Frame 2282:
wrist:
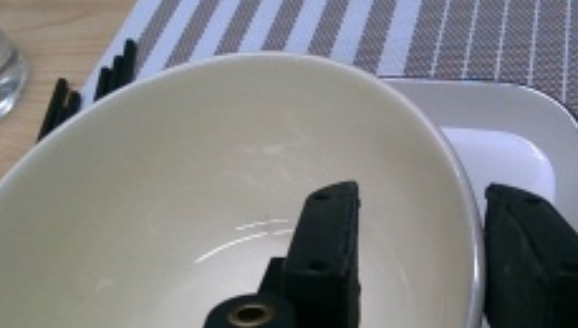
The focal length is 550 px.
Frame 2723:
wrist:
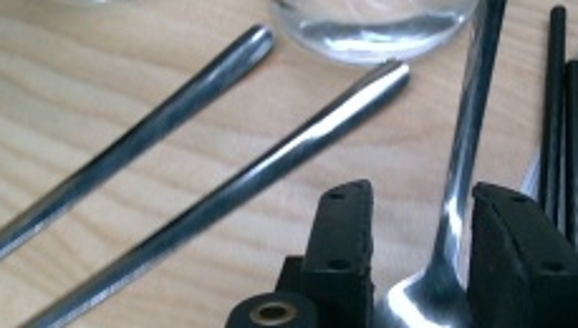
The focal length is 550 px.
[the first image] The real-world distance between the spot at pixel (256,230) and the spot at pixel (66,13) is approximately 21 cm.
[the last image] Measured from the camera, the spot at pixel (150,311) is 13 cm away.
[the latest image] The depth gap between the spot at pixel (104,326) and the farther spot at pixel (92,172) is 2 cm.
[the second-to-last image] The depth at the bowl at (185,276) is 17 cm.
